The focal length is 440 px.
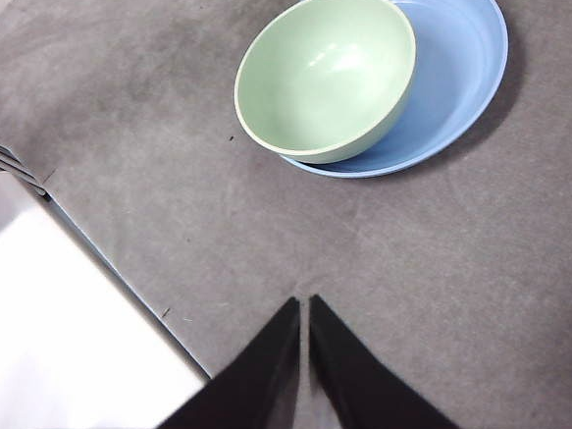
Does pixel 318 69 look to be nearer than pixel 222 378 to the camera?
No

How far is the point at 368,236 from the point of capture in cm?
31.6

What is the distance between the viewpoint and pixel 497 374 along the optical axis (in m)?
0.255

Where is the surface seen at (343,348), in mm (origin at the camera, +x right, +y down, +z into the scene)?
(12, 27, 91)

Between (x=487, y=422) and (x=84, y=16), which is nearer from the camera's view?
(x=487, y=422)

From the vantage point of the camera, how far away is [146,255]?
387 mm

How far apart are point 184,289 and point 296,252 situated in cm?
9.8

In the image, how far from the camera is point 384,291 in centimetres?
29.7

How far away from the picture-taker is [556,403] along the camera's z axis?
240mm

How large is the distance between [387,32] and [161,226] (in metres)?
0.243

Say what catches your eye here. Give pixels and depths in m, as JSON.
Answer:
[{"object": "plate", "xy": [461, 69], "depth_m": 0.324}]

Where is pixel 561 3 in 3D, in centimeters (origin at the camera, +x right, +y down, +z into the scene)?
(20.8, -16.0, 32.4)

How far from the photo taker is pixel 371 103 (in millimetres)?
348

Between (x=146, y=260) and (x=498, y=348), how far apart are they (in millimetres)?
277

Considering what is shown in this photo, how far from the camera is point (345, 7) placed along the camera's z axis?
0.332 metres

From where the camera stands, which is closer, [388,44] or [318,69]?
[388,44]

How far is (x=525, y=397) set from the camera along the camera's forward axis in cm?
24.6

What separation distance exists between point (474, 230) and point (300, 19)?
20.9 centimetres
